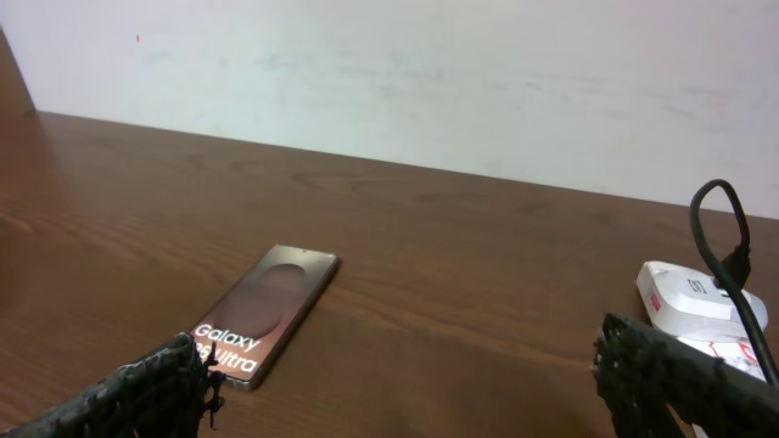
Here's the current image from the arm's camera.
The phone located at (250, 323) is located 10.5 in from the end effector's fingertips.
Ignoring sideways offset, the white adapter located at (690, 309) is ahead of the fingertips along the gripper's axis by 6.4 in.
Relative to my fingers, the white adapter located at (690, 309) is on my right.
